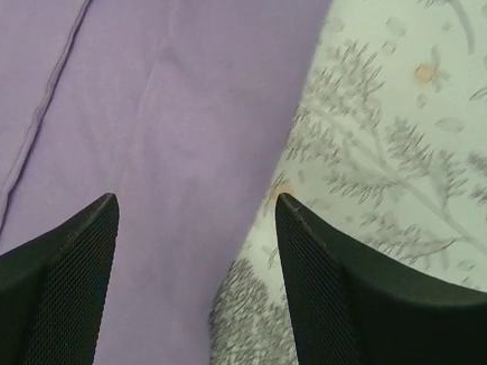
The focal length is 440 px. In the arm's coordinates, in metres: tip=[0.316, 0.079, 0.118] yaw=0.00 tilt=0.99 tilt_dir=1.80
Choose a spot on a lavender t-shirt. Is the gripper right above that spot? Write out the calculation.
Lavender t-shirt: at (178, 41)
Going straight down, the gripper lands at: (258, 195)
Gap right in the image ~ -0.047 m
Gap up in the image ~ 0.092 m
Image right, in the arm's axes = (cos(yaw), sin(yaw)) = (cos(0.00), sin(0.00)) = (1.000, 0.000)
Image up, in the arm's axes = (-sin(yaw), cos(yaw)) = (0.000, 1.000)
Move = gap right * image right + gap up * image up = -0.047 * (1.000, 0.000) + 0.092 * (0.000, 1.000) = (-0.047, 0.092) m
Target = tip + move = (0.316, 0.079) + (-0.047, 0.092) = (0.269, 0.171) m
Distance to move = sqrt((-0.047)**2 + 0.092**2) = 0.103 m
Lined up (within 0.02 m)? 0.103 >= 0.02, so no
